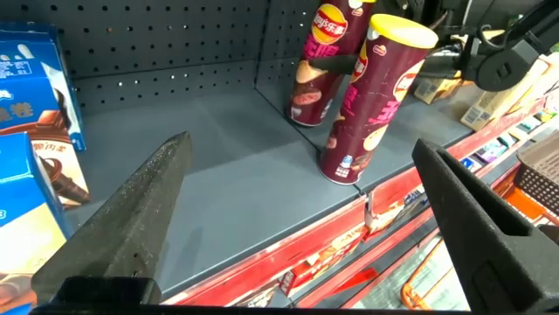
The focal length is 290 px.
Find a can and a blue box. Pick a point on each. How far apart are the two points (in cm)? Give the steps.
Can: pixel (400, 40), depth ≈ 26.7 cm
Blue box: pixel (28, 38), depth ≈ 25.7 cm
Difference across the image ≈ 33.9 cm
Depth difference = 26.7 - 25.7 = 1.0 cm
Total distance = √(difference across the image² + depth difference²) = √(33.9² + 1.0²) = 33.9 cm
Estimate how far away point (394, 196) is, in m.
0.450
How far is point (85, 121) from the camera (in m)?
0.389
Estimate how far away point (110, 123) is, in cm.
39.5
